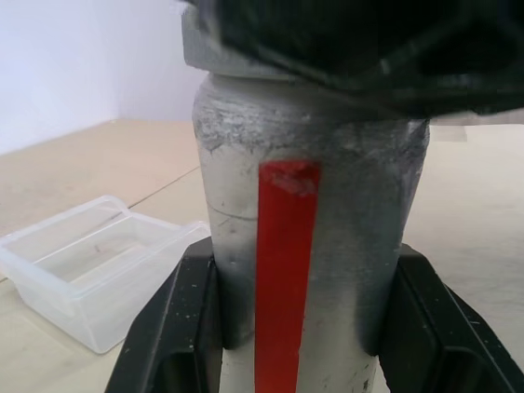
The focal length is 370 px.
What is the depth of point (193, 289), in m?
0.071
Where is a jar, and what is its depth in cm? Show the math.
Position in the image: (305, 270)
Edge pixels: (212, 236), (406, 220)
Size in the image = √((406 − 212)² + (236 − 220)²) = 195 px
Actual size ≈ 3.7 cm
Depth = focal length × actual size / size in the image = 370 × 3.7 / 195 = 7.0 cm
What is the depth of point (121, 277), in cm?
20.7
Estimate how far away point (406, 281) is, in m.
0.074
